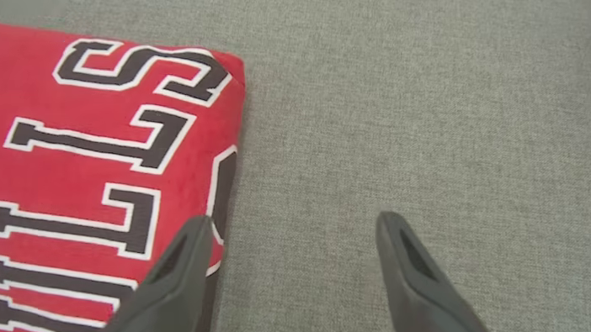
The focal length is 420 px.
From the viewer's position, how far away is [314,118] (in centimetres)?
20.6

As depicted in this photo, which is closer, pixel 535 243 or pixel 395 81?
pixel 535 243

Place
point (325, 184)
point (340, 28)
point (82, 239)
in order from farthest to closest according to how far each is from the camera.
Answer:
point (340, 28) > point (325, 184) > point (82, 239)

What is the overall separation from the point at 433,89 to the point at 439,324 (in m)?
0.163

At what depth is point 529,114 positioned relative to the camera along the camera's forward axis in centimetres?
20.7

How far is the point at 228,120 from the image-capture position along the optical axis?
0.178 meters

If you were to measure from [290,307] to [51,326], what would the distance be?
8.9 cm

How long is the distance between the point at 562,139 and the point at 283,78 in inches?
5.57

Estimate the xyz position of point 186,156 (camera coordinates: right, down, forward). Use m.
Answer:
(-0.042, -0.003, 0.164)

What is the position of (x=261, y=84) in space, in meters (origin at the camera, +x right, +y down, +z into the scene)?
(-0.017, -0.041, 0.216)

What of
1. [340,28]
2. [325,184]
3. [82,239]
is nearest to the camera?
[82,239]

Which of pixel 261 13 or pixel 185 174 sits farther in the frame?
pixel 261 13

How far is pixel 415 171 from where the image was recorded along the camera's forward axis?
0.193 meters

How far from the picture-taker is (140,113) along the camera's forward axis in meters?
0.166

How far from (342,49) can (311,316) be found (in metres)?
0.140

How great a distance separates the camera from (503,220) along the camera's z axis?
0.182 m

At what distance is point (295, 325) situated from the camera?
0.165m

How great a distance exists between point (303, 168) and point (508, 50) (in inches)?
5.20

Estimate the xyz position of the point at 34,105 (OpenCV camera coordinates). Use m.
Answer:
(-0.102, -0.023, 0.167)

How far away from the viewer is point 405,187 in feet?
0.621

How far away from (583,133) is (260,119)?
0.159 meters

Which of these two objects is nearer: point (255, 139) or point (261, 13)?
point (255, 139)

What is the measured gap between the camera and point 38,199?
156 millimetres
